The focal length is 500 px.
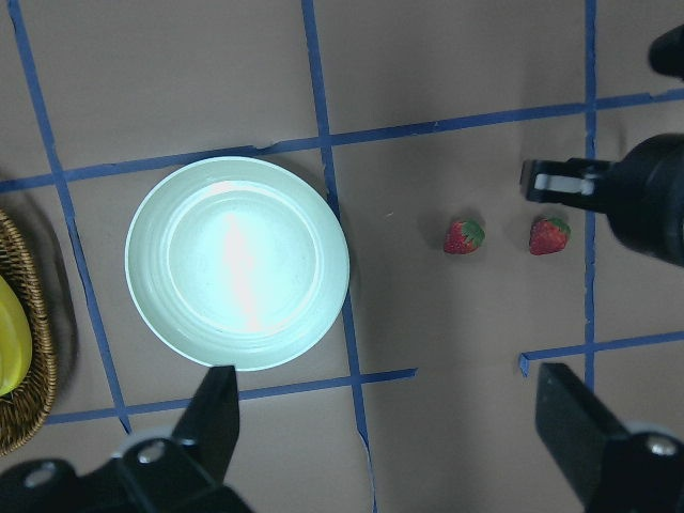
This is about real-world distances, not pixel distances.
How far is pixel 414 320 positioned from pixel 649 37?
326 mm

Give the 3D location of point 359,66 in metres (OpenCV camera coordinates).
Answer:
(0.008, -0.161, 0.429)

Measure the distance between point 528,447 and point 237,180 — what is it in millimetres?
408

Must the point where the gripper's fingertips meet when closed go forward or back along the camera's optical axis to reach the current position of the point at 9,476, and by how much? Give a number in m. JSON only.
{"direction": "back", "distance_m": 0.066}

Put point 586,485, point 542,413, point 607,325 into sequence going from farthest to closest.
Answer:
point 607,325
point 542,413
point 586,485

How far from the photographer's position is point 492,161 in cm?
45.5

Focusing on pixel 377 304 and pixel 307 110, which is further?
pixel 377 304

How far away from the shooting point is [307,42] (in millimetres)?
422

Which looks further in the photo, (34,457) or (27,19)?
(34,457)

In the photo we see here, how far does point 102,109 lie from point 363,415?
1.245 ft

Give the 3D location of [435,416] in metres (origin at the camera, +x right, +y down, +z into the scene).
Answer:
(0.088, 0.168, 0.520)

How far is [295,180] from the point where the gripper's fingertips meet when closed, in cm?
29.0

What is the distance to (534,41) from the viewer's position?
1.408ft

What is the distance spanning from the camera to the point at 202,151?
44.2cm

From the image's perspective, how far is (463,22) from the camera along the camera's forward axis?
0.423m

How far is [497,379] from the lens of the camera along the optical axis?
51.2 centimetres

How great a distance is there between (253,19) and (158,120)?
4.65 inches

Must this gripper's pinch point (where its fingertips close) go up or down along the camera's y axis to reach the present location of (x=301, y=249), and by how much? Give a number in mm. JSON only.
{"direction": "up", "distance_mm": 43}

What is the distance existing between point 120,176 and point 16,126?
0.095 metres

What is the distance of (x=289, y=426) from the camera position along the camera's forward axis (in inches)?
20.34

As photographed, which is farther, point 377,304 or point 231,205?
point 377,304

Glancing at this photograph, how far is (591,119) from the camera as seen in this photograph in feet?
1.470

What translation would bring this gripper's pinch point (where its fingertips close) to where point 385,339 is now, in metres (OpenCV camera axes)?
(0.023, 0.045, 0.336)

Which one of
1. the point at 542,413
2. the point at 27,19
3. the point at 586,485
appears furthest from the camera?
the point at 27,19

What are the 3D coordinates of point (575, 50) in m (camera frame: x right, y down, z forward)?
(0.195, -0.177, 0.433)

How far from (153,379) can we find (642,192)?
449mm

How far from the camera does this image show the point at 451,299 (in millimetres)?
488
